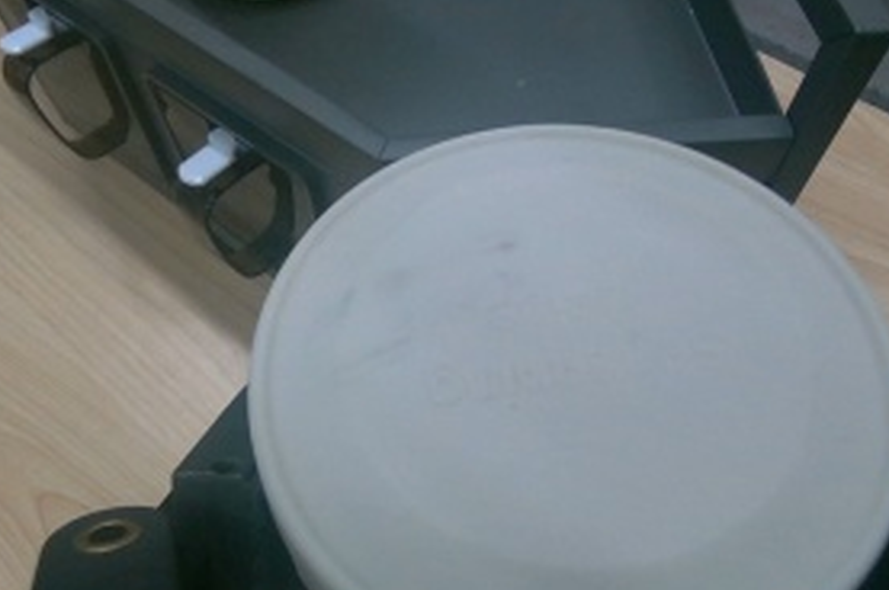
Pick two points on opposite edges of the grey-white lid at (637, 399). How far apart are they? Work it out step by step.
Physical span ≈ 6.9 cm
Opposite edges: (278, 519), (881, 318)
Apparent span = sqrt((881 - 278)^2 + (519 - 318)^2) = 636 px
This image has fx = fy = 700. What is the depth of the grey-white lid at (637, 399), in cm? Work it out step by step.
Depth = focal length * physical span / apparent span = 700 * 6.9 / 636 = 7.6 cm
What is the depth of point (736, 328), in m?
0.078
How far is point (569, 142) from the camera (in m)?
0.092
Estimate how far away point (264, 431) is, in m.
0.072
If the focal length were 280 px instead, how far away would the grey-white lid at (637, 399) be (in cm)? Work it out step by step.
Depth = focal length * physical span / apparent span = 280 * 6.9 / 636 = 3.0 cm
